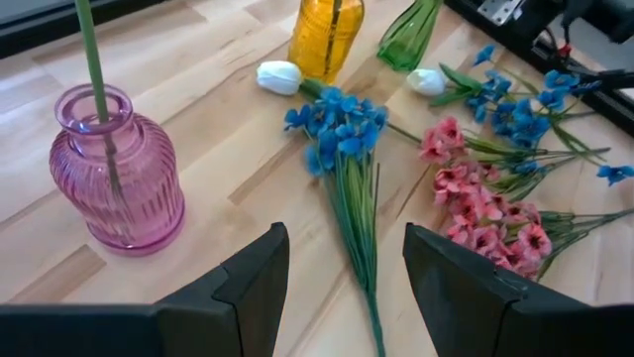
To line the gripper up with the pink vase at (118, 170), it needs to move 0.11 meters left.
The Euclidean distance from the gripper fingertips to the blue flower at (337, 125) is 0.22 meters.
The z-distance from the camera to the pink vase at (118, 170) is 0.16 meters.
